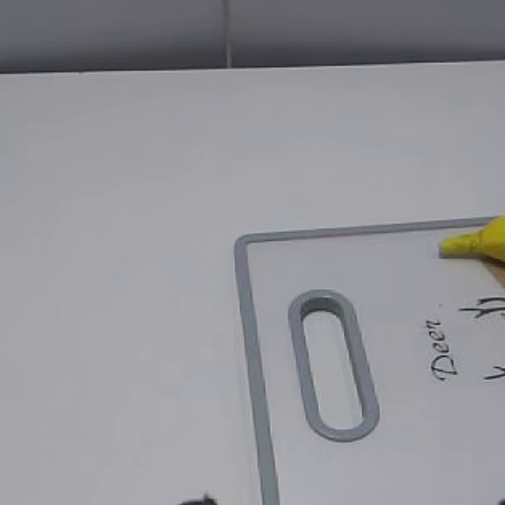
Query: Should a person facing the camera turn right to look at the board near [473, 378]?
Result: No.
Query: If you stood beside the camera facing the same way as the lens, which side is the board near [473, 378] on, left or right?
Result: Right.
